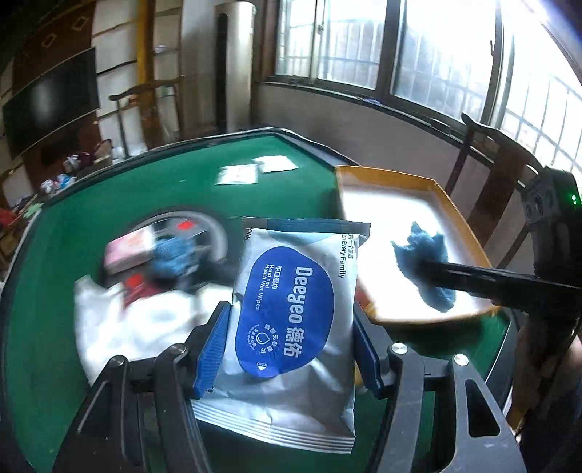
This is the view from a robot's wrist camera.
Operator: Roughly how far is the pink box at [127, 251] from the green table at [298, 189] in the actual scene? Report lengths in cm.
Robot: Around 31.5cm
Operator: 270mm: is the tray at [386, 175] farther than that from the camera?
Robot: Yes
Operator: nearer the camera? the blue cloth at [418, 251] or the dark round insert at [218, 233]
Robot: The blue cloth
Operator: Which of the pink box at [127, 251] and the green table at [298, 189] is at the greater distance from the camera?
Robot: The green table
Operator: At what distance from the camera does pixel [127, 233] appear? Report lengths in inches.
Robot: Around 12.1in
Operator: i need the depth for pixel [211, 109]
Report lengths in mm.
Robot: Around 1811mm
